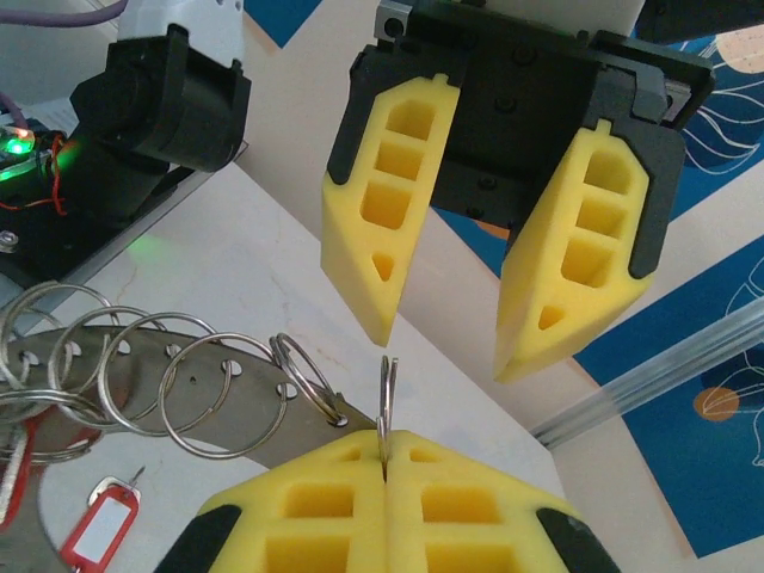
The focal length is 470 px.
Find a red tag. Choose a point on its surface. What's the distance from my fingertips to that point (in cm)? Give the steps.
Where the fingertips would meet: pixel (386, 454), depth ≈ 9.4 cm
Red tag: pixel (93, 542), depth ≈ 22.6 cm
Forward = object depth - fingertip depth = 22.6 - 9.4 = 13.2 cm
Right of the fingertips ≈ -14.1 cm
Down from the fingertips ≈ 9.1 cm
Straight-line distance = √(forward² + right² + down²) = √(13.2² + (-14.1)² + 9.1²) = 21.4 cm
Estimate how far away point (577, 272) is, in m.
0.11
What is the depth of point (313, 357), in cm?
45.7
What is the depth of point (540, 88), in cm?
13.1
